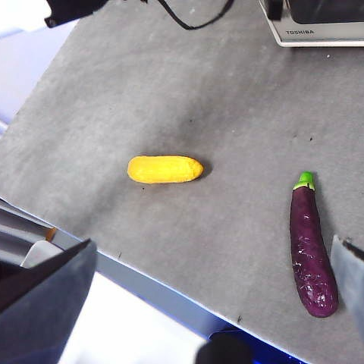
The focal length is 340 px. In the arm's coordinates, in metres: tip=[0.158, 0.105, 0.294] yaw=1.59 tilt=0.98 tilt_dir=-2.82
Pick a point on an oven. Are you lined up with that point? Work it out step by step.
Oven: pixel (362, 21)
Going straight down, the gripper lands at: (331, 345)
Gap right in the picture: about 0.103 m
Gap up in the picture: about 0.347 m
Picture right, in the arm's axes = (cos(yaw), sin(yaw)) = (cos(1.59), sin(1.59)) = (-0.019, 1.000)
Picture up, in the arm's axes = (-sin(yaw), cos(yaw)) = (-1.000, -0.019)
Move = gap right * picture right + gap up * picture up = 0.103 * (-0.019, 1.000) + 0.347 * (-1.000, -0.019) = (-0.349, 0.096) m
New position = tip + move = (0.158, 0.105) + (-0.349, 0.096) = (-0.191, 0.201) m
Length of the move = sqrt((-0.349)^2 + 0.096^2) = 0.362 m
Lined up (within 0.02 m)? 0.362 >= 0.02, so no
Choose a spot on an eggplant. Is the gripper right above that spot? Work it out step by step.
Eggplant: pixel (312, 245)
Going straight down, the gripper lands at: (331, 345)
Gap right in the picture: about 0.001 m
Gap up in the picture: about 0.091 m
Picture right, in the arm's axes = (cos(yaw), sin(yaw)) = (cos(1.59), sin(1.59)) = (-0.019, 1.000)
Picture up, in the arm's axes = (-sin(yaw), cos(yaw)) = (-1.000, -0.019)
Move = gap right * picture right + gap up * picture up = 0.001 * (-0.019, 1.000) + 0.091 * (-1.000, -0.019) = (-0.091, -0.001) m
New position = tip + move = (0.158, 0.105) + (-0.091, -0.001) = (0.067, 0.104) m
Length of the move = sqrt((-0.091)^2 + (-0.001)^2) = 0.091 m
Lined up (within 0.02 m)? 0.091 >= 0.02, so no
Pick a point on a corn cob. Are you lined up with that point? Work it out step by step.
Corn cob: pixel (165, 169)
Going straight down, the gripper lands at: (331, 345)
Gap right in the picture: about -0.194 m
Gap up in the picture: about 0.235 m
Picture right, in the arm's axes = (cos(yaw), sin(yaw)) = (cos(1.59), sin(1.59)) = (-0.019, 1.000)
Picture up, in the arm's axes = (-sin(yaw), cos(yaw)) = (-1.000, -0.019)
Move = gap right * picture right + gap up * picture up = -0.194 * (-0.019, 1.000) + 0.235 * (-1.000, -0.019) = (-0.231, -0.198) m
New position = tip + move = (0.158, 0.105) + (-0.231, -0.198) = (-0.073, -0.093) m
Length of the move = sqrt((-0.231)^2 + (-0.198)^2) = 0.304 m
Lined up (within 0.02 m)? 0.304 >= 0.02, so no
